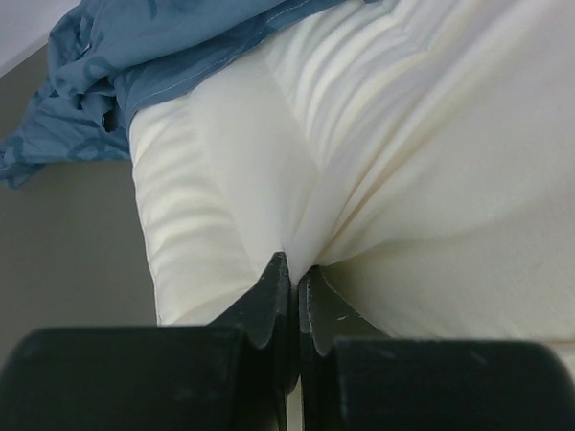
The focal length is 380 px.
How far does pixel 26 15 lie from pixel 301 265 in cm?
55.4

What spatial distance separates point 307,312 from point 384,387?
0.057 m

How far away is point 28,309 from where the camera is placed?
501mm

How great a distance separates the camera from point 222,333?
37 millimetres

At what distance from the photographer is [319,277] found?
0.367ft

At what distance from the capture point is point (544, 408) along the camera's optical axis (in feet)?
0.094

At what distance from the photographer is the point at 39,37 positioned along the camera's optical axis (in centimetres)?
49.7

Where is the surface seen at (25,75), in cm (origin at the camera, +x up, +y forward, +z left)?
(19.4, 50.9, 36.2)

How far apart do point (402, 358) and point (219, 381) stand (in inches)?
0.63

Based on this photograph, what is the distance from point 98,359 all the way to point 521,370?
0.036 meters

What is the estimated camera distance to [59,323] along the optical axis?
0.477m

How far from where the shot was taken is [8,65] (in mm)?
519

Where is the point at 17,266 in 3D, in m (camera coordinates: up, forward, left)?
(-0.071, 0.509, 0.372)

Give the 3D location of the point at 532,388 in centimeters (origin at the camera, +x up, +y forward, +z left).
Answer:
(-1.4, 2.9, -2.0)

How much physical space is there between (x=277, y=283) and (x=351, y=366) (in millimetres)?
76

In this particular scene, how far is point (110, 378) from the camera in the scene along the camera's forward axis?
31 millimetres

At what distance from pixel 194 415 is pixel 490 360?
0.082ft

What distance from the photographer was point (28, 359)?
0.108 feet
